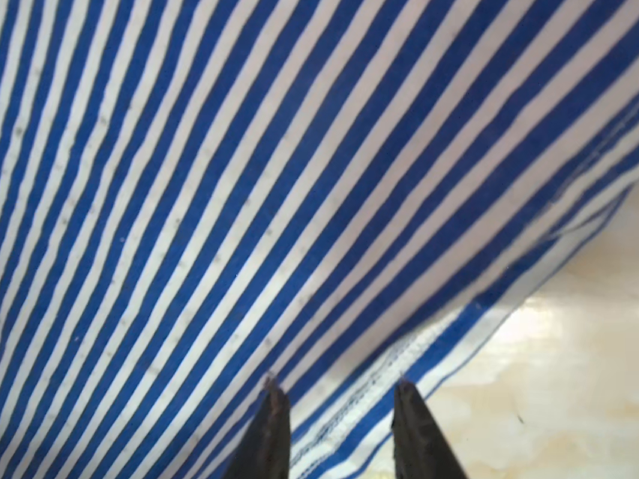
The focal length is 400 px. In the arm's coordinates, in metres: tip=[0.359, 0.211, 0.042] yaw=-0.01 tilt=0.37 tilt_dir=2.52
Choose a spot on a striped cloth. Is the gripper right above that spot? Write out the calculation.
Striped cloth: at (218, 107)
Where the gripper would land: (376, 335)
Offset right in the picture ≈ -0.049 m
Offset up in the picture ≈ 0.063 m
Picture right, in the arm's axes = (cos(yaw), sin(yaw)) = (cos(-0.01), sin(-0.01)) = (1.000, -0.010)
Picture up, in the arm's axes = (-sin(yaw), cos(yaw)) = (0.010, 1.000)
Move = offset right × picture right + offset up × picture up = -0.049 × (1.000, -0.010) + 0.063 × (0.010, 1.000) = (-0.048, 0.063) m
New position = tip + move = (0.359, 0.211) + (-0.048, 0.063) = (0.311, 0.274) m
Length of the move = √((-0.048)² + 0.063²) = 0.079 m
Lined up (within 0.02 m)? 0.079 ≥ 0.02, so no
